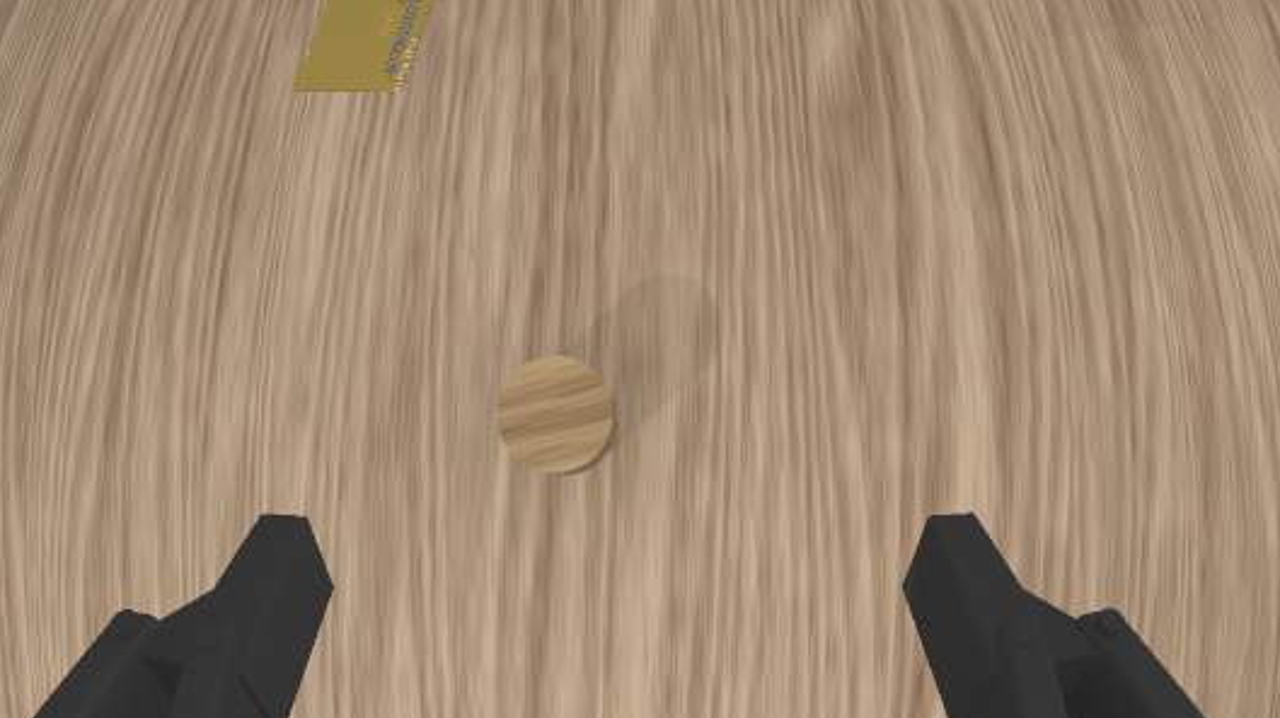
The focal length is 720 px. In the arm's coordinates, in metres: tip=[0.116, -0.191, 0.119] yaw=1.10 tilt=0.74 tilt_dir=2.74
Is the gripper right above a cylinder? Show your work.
Cylinder: pixel (557, 417)
Going straight down, the gripper lands at: (641, 529)
Gap right in the picture ≈ -0.024 m
Gap up in the picture ≈ 0.035 m
Picture right, in the arm's axes = (cos(yaw), sin(yaw)) = (cos(1.10), sin(1.10)) = (0.454, 0.891)
Picture up, in the arm's axes = (-sin(yaw), cos(yaw)) = (-0.891, 0.454)
Move = gap right * picture right + gap up * picture up = -0.024 * (0.454, 0.891) + 0.035 * (-0.891, 0.454) = (-0.042, -0.005) m
Target = tip + move = (0.116, -0.191) + (-0.042, -0.005) = (0.074, -0.196) m
Distance to move = sqrt((-0.042)^2 + (-0.005)^2) = 0.042 m
Lined up (within 0.02 m)? 0.042 >= 0.02, so no
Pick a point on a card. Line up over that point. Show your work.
Card: pixel (373, 18)
Going straight down, the gripper lands at: (641, 529)
Gap right in the picture ≈ -0.114 m
Gap up in the picture ≈ 0.210 m
Picture right, in the arm's axes = (cos(yaw), sin(yaw)) = (cos(1.10), sin(1.10)) = (0.454, 0.891)
Picture up, in the arm's axes = (-sin(yaw), cos(yaw)) = (-0.891, 0.454)
Move = gap right * picture right + gap up * picture up = -0.114 * (0.454, 0.891) + 0.210 * (-0.891, 0.454) = (-0.239, -0.006) m
Target = tip + move = (0.116, -0.191) + (-0.239, -0.006) = (-0.123, -0.197) m
Distance to move = sqrt((-0.239)^2 + (-0.006)^2) = 0.239 m
Lined up before the move (within 0.02 m)? 0.239 >= 0.02, so no
